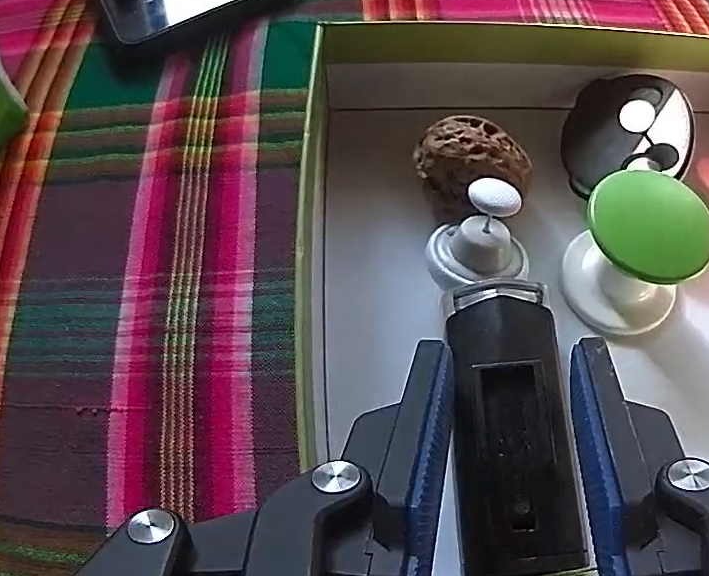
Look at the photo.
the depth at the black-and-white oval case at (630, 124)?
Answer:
Roughly 15.6 centimetres from the viewpoint.
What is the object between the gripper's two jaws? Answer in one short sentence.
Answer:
It is a long black object with a recessed slot and a clear tip.
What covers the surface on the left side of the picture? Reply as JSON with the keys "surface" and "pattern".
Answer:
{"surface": "cloth", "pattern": "plaid"}
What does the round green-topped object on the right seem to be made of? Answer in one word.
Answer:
Plastic
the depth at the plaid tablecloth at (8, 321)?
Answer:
It's roughly 16.2 centimetres from the lens.
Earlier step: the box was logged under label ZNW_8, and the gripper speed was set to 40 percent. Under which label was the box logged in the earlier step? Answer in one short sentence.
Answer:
The box was logged under label ZNW_8.
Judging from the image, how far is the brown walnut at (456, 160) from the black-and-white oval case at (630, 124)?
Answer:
Somewhere around 5.4 centimetres.
